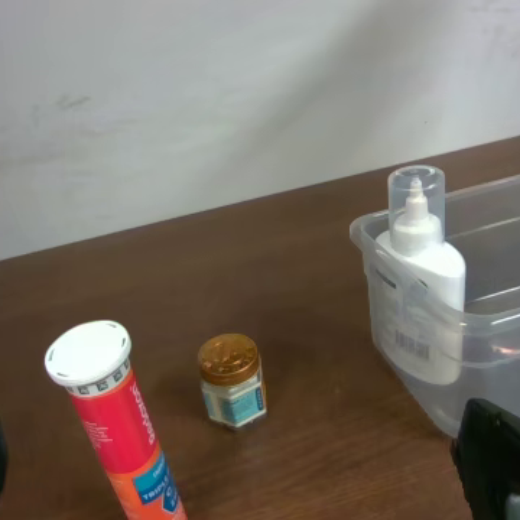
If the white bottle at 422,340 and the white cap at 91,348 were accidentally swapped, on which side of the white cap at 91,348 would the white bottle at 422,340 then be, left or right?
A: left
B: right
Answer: A
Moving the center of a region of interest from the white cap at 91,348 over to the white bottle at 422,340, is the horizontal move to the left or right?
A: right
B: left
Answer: A
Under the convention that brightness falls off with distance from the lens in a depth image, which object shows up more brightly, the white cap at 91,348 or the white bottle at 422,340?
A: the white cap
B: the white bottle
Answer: A
